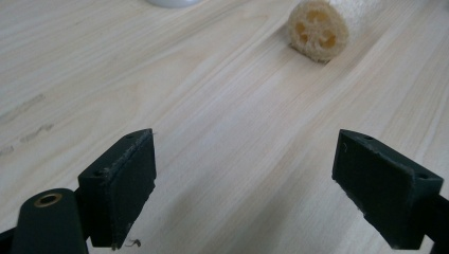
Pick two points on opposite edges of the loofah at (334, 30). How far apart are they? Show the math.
Physical size ≈ 5.1 cm
Edge pixels: (288, 30), (363, 30)
Size in pixels = 363 - 288 = 75 px
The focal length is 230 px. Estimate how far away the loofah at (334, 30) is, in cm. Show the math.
Distance = focal length · physical size / size in pixels = 230 · 5.1 / 75 = 15.6 cm
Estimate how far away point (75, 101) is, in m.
0.15
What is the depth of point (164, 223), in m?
0.12
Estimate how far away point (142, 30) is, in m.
0.19
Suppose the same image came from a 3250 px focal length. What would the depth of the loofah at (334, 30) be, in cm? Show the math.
Distance = focal length · physical size / size in pixels = 3250 · 5.1 / 75 = 221.0 cm
